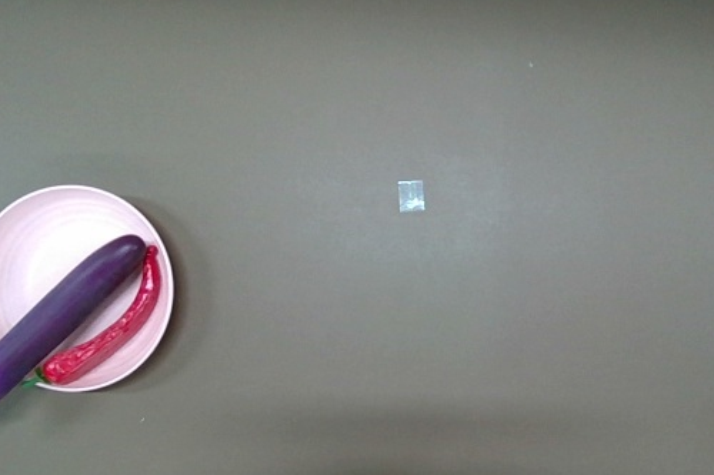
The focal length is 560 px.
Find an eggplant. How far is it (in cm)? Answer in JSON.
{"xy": [102, 273], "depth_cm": 51.5}
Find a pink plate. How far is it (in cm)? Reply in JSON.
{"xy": [57, 224], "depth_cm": 54.2}
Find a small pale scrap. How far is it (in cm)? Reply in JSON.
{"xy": [409, 189], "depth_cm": 53.8}
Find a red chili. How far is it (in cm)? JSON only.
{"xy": [73, 363], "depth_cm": 52.7}
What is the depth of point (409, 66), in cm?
53.5
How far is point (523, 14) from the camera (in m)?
0.531
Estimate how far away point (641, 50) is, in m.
0.528
